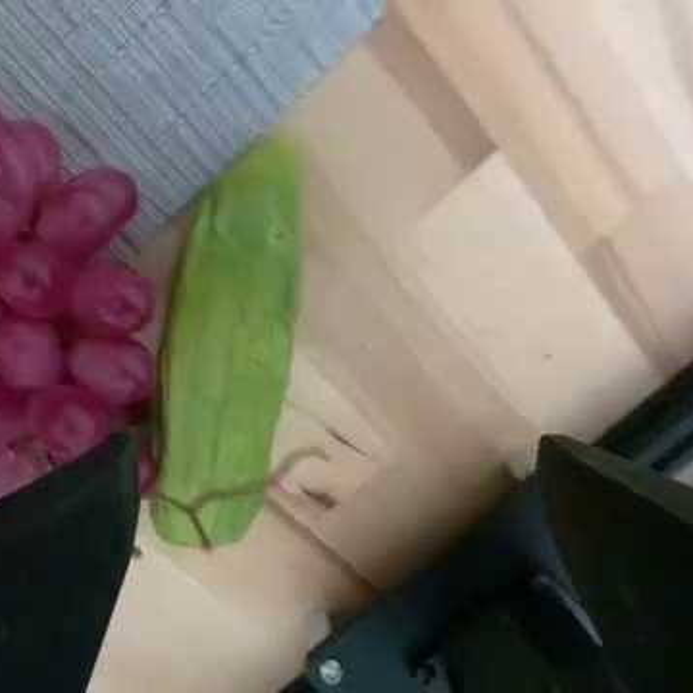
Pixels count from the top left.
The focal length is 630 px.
Where does the green vegetable lie vertically with respect to the gripper's line of approach, according to the wrist camera? A rough figure will do. Up by 5 mm
Side offset from my fingertips to the green vegetable? A rough figure will do. Left by 27 mm
What forward advance puts the fingertips level with the green vegetable? A rough figure will do. 67 mm
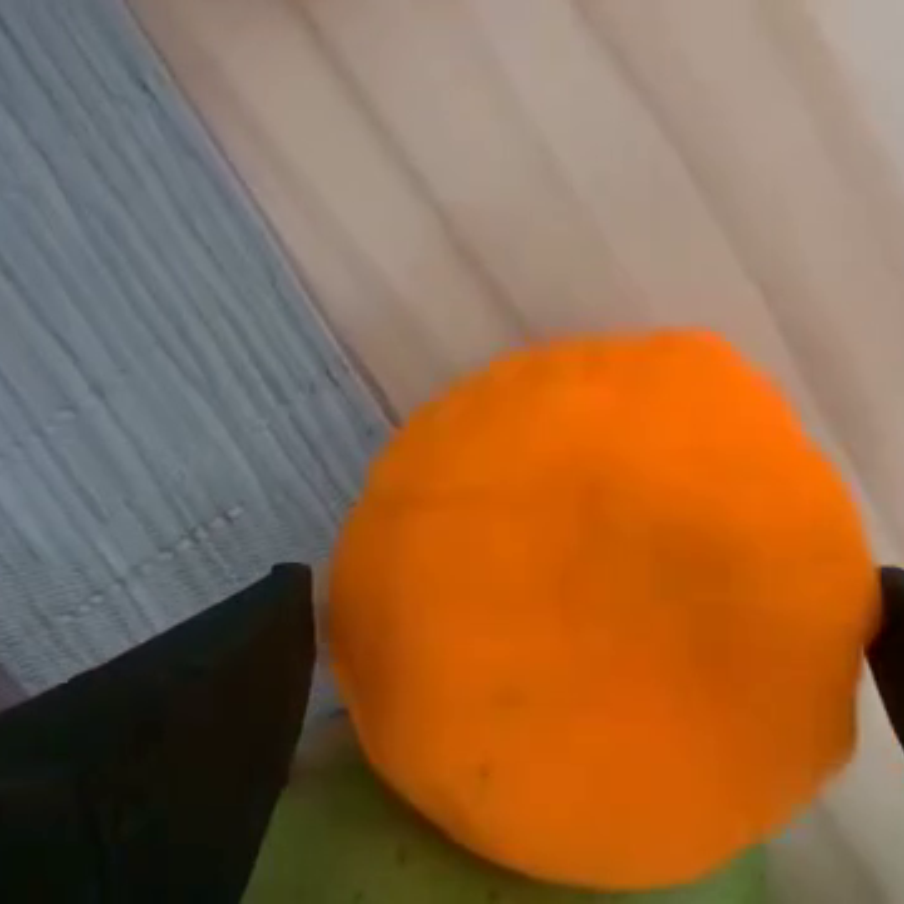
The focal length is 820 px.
Where does the fruit at x=606, y=573 lie vertically with respect to the gripper's line of approach, according to the wrist camera? A rough figure will do. Up by 11 mm
Side offset from my fingertips to the green pear? A rough figure will do. Left by 33 mm
